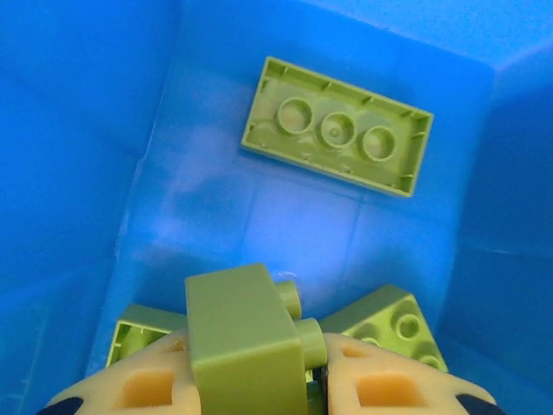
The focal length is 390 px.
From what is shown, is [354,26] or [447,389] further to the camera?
[354,26]

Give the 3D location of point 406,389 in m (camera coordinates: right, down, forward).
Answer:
(0.021, 0.030, 0.064)

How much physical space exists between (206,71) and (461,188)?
0.109 meters

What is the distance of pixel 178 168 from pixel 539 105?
0.127 m

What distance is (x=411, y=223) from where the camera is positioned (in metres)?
0.154

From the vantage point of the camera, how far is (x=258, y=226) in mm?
146

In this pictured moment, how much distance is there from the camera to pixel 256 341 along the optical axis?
0.062 meters

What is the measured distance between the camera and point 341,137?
14.1 centimetres

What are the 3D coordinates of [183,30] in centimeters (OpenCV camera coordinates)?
(-3.3, -6.3, 13.7)

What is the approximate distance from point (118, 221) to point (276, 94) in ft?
0.229

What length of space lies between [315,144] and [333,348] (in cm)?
8.0

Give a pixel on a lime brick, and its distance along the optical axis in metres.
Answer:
[239,329], 0.065 metres

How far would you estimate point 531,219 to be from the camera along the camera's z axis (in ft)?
0.414

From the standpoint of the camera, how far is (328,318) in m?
0.146

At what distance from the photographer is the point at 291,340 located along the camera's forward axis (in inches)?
2.42

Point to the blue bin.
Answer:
(62, 115)

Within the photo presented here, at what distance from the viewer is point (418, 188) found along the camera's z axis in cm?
15.4

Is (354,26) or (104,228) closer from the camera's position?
(104,228)

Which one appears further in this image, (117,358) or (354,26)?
(354,26)
